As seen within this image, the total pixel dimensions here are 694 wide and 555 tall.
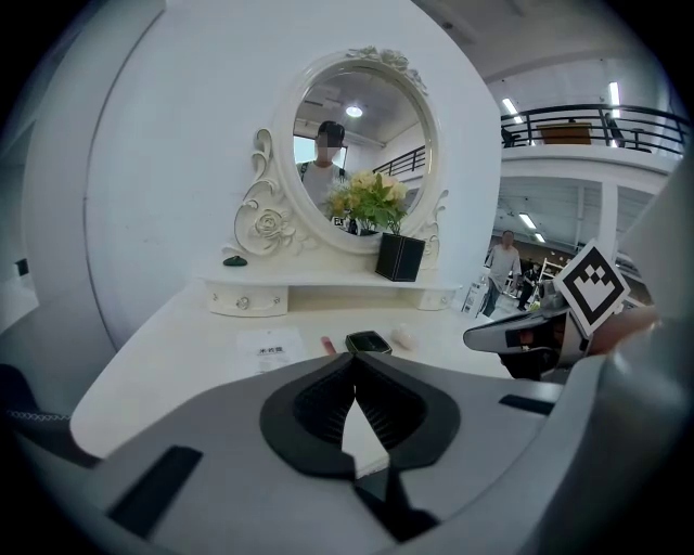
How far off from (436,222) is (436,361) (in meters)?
0.463

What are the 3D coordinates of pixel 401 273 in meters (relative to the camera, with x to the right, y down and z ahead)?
(0.139, -0.006, 0.416)

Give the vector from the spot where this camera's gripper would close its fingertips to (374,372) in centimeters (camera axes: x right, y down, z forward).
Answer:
(0.6, 0.0, -2.8)

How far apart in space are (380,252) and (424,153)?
0.418 m

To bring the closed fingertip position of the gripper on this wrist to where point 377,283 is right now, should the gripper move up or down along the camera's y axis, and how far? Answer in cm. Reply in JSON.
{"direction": "up", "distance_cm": 3.5}

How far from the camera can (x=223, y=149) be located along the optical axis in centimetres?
29.5

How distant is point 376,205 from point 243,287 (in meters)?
0.323

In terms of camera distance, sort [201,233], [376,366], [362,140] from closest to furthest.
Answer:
[376,366], [201,233], [362,140]

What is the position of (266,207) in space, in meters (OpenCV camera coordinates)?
(-0.198, -0.165, 0.353)

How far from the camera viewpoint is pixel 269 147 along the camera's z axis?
0.987 feet

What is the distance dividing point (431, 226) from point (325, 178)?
0.385 m

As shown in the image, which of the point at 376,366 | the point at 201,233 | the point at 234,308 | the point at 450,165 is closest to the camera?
the point at 376,366

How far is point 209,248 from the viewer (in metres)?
0.363

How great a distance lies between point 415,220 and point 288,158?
41.1cm

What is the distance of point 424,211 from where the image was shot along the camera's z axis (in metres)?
0.501

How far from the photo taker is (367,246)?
1.523ft

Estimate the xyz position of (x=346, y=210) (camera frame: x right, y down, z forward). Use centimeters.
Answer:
(-0.7, -21.1, 50.9)

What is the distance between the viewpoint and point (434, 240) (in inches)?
21.93

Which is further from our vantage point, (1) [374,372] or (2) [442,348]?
(2) [442,348]

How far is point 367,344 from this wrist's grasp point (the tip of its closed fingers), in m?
0.175

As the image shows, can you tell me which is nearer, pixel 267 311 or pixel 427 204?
pixel 267 311

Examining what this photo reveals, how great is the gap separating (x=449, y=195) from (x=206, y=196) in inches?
30.81

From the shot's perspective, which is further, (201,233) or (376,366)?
(201,233)

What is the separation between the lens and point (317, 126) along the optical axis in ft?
1.129

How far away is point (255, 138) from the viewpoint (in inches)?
11.31

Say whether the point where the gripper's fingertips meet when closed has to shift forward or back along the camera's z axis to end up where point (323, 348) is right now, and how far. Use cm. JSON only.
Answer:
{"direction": "forward", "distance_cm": 16.0}

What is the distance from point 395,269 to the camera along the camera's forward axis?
1.336 feet
